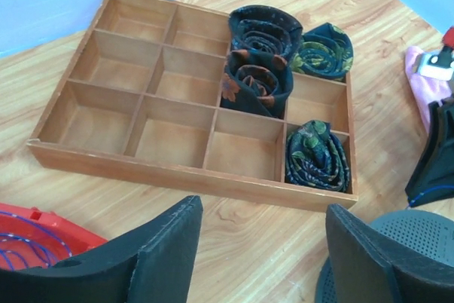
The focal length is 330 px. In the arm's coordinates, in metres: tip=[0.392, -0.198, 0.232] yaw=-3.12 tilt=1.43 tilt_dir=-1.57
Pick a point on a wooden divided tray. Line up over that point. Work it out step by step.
Wooden divided tray: at (135, 126)
Spot straight below the gripper: (227, 295)
Gap right in the image: about -0.118 m
Gap up in the image: about 0.161 m
Image right, in the arm's axes = (cos(yaw), sin(yaw)) = (cos(-3.12), sin(-3.12)) = (-1.000, -0.022)
Image up, in the arm's axes = (-sin(yaw), cos(yaw)) = (0.022, -1.000)
Move = gap right * image right + gap up * image up = -0.118 * (-1.000, -0.022) + 0.161 * (0.022, -1.000) = (0.122, -0.158) m
Target = tip + move = (0.392, -0.198) + (0.122, -0.158) = (0.514, -0.356) m
Length of the move = sqrt(0.122^2 + (-0.158)^2) = 0.200 m
Already lined up (within 0.02 m)? 0.200 >= 0.02, so no
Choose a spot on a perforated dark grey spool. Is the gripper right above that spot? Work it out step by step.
Perforated dark grey spool: at (426, 231)
Spot straight below the gripper: (227, 295)
Gap right in the image: about 0.199 m
Gap up in the image: about 0.061 m
Image right, in the arm's axes = (cos(yaw), sin(yaw)) = (cos(-3.12), sin(-3.12)) = (-1.000, -0.022)
Image up, in the arm's axes = (-sin(yaw), cos(yaw)) = (0.022, -1.000)
Move = gap right * image right + gap up * image up = 0.199 * (-1.000, -0.022) + 0.061 * (0.022, -1.000) = (-0.198, -0.065) m
Target = tip + move = (0.392, -0.198) + (-0.198, -0.065) = (0.194, -0.263) m
Length of the move = sqrt((-0.198)^2 + (-0.065)^2) = 0.208 m
Lined up (within 0.02 m)? 0.208 >= 0.02, so no
